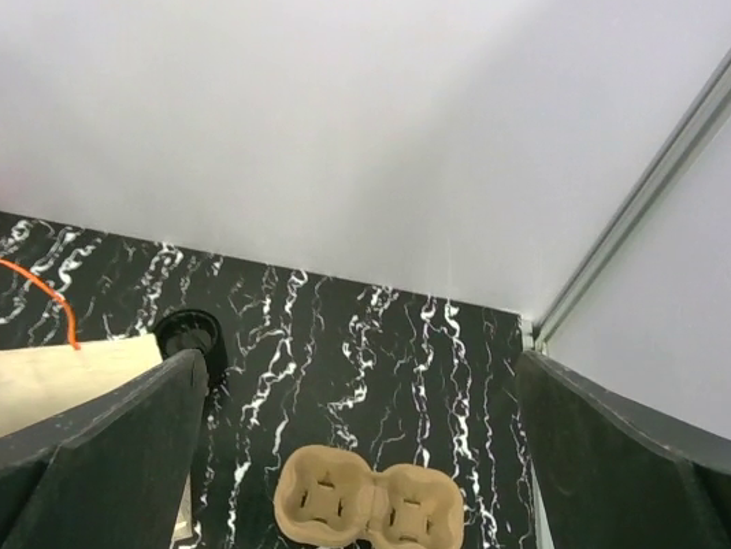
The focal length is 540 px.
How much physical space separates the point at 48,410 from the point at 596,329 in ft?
2.23

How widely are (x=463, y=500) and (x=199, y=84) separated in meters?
0.62

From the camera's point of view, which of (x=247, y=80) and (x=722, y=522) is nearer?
(x=722, y=522)

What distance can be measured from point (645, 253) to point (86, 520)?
2.327 feet

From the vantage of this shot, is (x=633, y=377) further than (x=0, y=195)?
No

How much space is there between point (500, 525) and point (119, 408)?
0.68 metres

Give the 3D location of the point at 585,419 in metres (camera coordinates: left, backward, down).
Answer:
(-0.042, -0.101, 0.028)

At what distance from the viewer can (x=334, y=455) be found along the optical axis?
63.4 centimetres

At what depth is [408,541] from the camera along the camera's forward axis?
23.91 inches

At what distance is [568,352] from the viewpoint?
31.93 inches

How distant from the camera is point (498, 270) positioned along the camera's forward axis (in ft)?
2.76

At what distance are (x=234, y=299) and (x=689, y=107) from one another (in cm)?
65.3

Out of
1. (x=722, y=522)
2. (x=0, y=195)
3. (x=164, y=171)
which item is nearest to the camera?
(x=722, y=522)

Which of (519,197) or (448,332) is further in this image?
(448,332)

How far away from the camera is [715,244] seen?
547 mm

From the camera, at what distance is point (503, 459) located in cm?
73.2

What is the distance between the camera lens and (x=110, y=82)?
667 mm

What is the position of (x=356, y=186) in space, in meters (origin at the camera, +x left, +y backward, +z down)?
(0.013, -0.749, -0.121)

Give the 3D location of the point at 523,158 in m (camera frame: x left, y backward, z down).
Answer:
(-0.199, -0.679, -0.146)

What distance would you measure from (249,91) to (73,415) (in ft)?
2.03

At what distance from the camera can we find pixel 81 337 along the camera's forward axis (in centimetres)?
75.2

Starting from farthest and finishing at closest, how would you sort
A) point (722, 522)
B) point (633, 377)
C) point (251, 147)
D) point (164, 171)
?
point (164, 171)
point (251, 147)
point (633, 377)
point (722, 522)

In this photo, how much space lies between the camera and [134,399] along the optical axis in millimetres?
103
